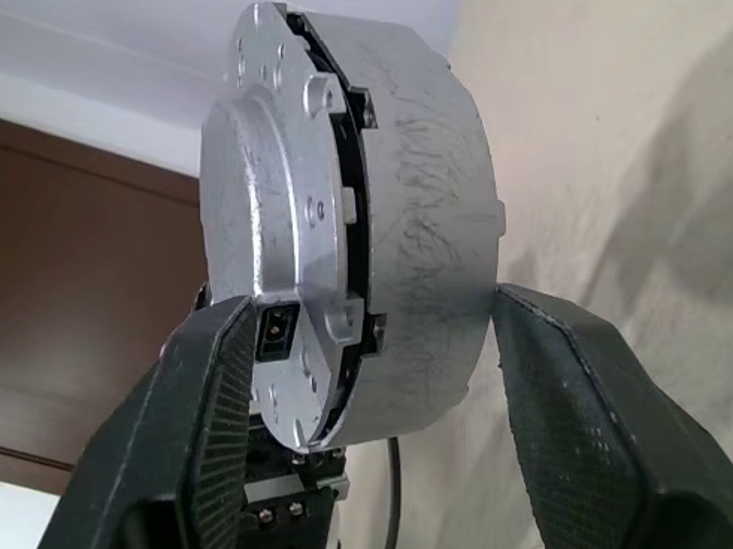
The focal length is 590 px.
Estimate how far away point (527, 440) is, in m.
0.09
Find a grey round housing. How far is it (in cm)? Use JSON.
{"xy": [353, 214], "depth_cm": 9.5}
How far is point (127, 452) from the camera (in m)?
0.06
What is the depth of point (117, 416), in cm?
6.8
